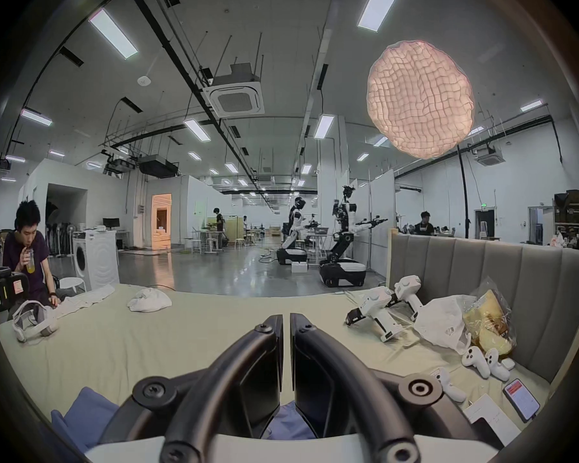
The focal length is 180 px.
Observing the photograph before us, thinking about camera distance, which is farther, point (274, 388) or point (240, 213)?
point (240, 213)

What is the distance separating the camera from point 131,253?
478.4 centimetres

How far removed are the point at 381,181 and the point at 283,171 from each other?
5.804 meters

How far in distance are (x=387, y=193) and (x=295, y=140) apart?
5.529 meters

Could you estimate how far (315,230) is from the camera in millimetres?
4237

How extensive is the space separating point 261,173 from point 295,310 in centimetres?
784.2

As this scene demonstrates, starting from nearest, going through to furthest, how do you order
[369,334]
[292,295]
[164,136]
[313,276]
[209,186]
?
[369,334] → [292,295] → [313,276] → [164,136] → [209,186]

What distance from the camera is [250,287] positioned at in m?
2.602

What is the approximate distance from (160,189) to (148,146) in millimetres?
1915

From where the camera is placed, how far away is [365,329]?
2.018ft

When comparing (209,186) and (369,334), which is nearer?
(369,334)

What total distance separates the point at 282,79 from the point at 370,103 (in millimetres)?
4216

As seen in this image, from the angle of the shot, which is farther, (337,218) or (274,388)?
(337,218)

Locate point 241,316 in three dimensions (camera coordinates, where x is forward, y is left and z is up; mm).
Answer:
(746, 216, -381)

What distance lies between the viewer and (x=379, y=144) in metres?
6.408

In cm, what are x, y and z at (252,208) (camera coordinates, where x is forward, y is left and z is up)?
(725.0, 150.4, 91.9)

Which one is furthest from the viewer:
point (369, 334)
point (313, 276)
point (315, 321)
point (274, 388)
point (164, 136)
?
point (164, 136)

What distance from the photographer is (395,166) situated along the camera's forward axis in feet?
24.403

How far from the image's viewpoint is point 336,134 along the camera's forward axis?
5.883 m

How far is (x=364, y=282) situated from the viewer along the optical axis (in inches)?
105.56

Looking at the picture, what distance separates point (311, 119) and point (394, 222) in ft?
17.170

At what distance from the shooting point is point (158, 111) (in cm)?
404.6

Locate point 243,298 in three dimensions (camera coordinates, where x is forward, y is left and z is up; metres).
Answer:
(0.963, 0.259, -0.378)
